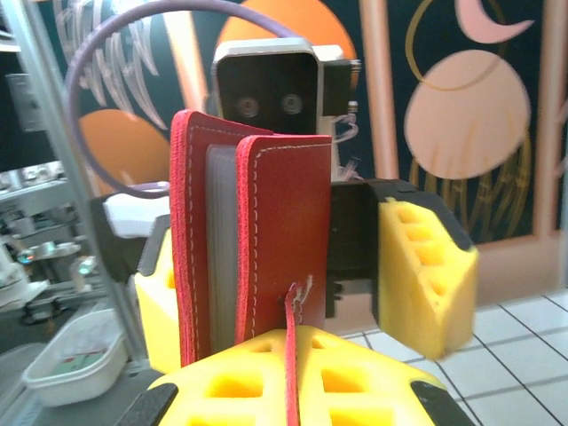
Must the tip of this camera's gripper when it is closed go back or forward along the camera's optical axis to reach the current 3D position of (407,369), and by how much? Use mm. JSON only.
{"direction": "back", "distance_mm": 26}

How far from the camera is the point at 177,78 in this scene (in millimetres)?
639

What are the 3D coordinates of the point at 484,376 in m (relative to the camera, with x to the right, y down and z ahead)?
(0.336, 0.268, 0.582)

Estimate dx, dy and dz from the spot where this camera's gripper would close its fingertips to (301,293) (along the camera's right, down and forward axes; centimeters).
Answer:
(0.3, -1.1, 1.3)

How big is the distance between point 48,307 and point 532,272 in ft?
4.540

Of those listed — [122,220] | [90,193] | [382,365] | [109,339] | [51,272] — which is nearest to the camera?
[382,365]

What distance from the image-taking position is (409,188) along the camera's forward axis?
15.7 centimetres

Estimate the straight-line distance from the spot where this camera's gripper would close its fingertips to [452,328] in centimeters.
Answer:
4.8

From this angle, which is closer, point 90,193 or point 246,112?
point 246,112

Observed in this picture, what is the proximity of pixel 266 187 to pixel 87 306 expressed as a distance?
122.2cm

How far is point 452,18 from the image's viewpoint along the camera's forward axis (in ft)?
2.122

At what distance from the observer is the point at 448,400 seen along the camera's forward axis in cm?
5.7

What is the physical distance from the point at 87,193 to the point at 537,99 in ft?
2.982

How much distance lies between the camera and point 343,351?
0.244 feet

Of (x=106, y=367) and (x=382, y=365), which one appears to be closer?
(x=382, y=365)

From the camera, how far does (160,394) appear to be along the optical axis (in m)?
0.061

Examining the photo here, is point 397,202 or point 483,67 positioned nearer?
point 397,202

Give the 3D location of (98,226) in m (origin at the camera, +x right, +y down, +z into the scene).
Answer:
(-0.241, 0.013, 0.453)

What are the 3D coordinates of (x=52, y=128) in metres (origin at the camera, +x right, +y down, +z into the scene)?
(-0.414, -0.159, 0.622)

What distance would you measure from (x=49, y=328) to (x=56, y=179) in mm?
576

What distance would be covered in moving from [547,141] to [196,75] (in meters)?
0.727

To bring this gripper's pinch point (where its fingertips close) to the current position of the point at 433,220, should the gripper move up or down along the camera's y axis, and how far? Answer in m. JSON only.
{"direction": "up", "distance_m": 0.033}

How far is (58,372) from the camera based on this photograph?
0.704 metres

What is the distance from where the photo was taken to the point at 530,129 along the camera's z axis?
2.367 ft

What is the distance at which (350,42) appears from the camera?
64.1cm

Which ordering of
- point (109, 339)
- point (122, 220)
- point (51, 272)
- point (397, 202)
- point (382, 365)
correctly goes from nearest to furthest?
1. point (382, 365)
2. point (397, 202)
3. point (122, 220)
4. point (109, 339)
5. point (51, 272)

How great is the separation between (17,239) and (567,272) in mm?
1273
